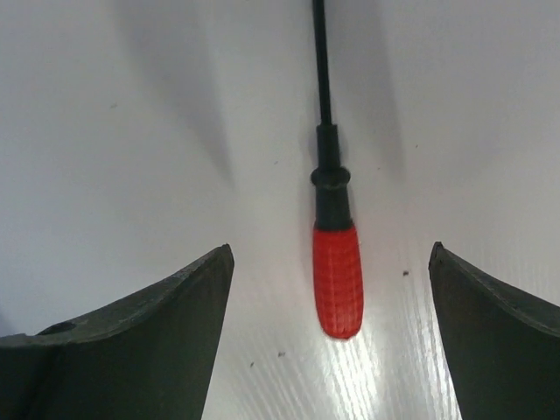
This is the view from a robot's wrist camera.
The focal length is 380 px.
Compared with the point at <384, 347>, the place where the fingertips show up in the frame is higher.
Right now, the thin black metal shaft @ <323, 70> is 7.1 centimeters from the gripper tips.
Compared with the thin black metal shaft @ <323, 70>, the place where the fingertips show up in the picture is lower.
